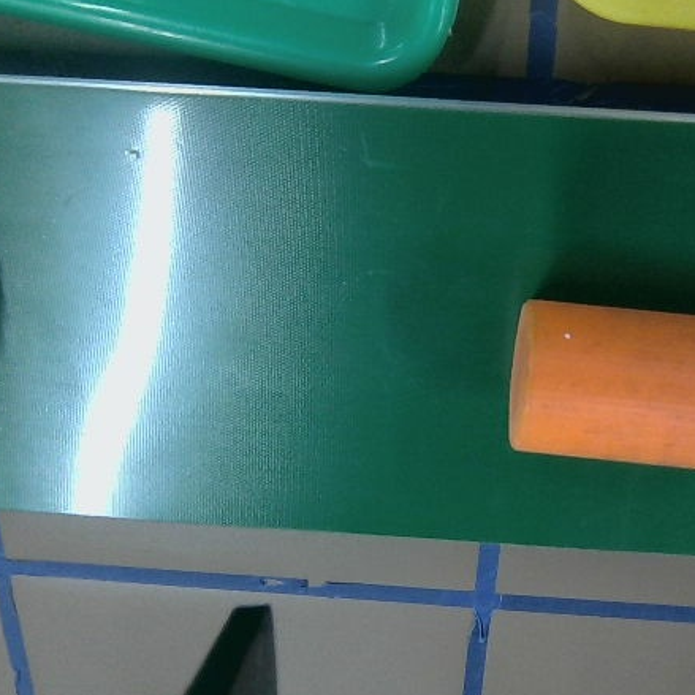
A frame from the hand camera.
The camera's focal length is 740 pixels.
### Where do I need to move, side to side and up and down, to be pointing at the green tray at pixel 363,30? Round it.
0.04 metres left, then 0.16 metres up

### Along the gripper's forward direction, how far do the fingertips have left to the green tray at pixel 363,30? Round it.
approximately 0.12 metres

